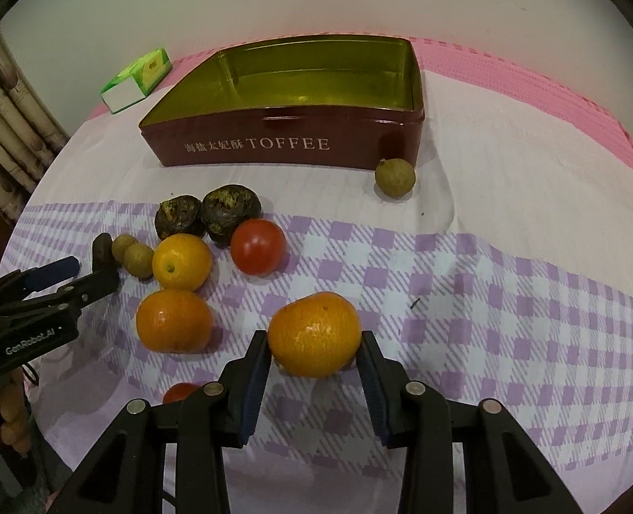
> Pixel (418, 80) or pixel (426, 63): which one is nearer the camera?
pixel (418, 80)
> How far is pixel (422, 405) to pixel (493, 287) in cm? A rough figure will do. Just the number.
10
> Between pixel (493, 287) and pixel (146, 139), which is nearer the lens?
pixel (493, 287)
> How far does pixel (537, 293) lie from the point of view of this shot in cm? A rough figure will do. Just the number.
12
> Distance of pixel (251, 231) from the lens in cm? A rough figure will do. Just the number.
14
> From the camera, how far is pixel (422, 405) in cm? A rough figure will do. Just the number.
7
